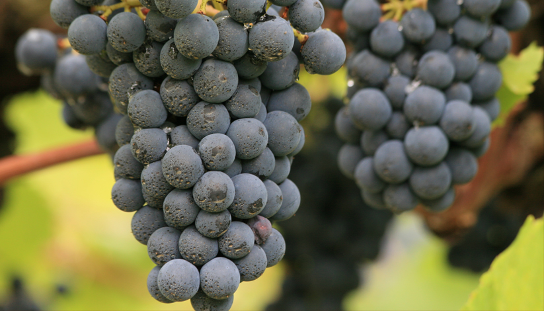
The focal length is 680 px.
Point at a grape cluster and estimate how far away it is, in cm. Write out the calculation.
Location: (69, 84)
Edges: (26, 32), (117, 147)
Span in the image = √((117 - 26)² + (147 - 32)²) = 147 px
Real span ≈ 5.0 cm
Depth = focal length × real span / span in the image = 680 × 5.0 / 147 = 23.1 cm
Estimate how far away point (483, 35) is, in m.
0.207
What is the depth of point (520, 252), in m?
0.179
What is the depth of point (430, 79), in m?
0.205
